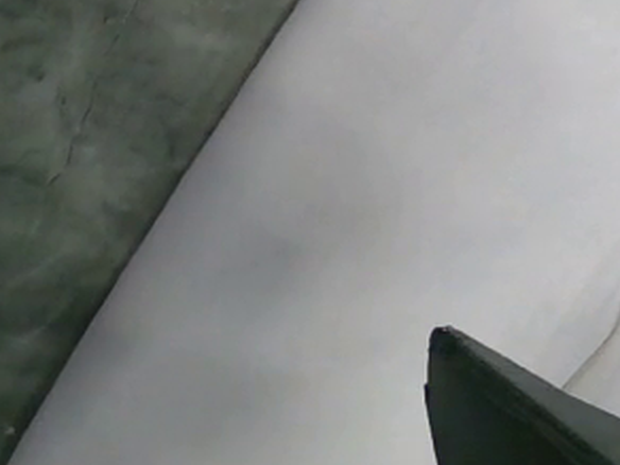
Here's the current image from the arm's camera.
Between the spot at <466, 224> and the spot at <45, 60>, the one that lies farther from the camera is the spot at <466, 224>.
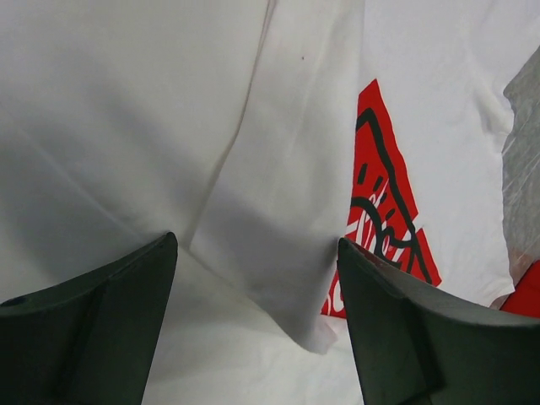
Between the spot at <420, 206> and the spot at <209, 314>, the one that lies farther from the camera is the spot at <420, 206>.
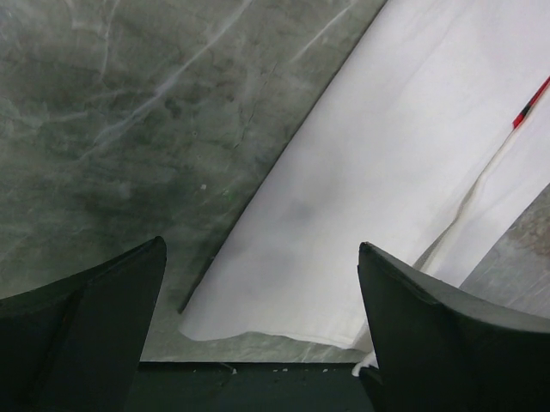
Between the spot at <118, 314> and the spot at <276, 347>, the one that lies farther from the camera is the spot at <276, 347>.
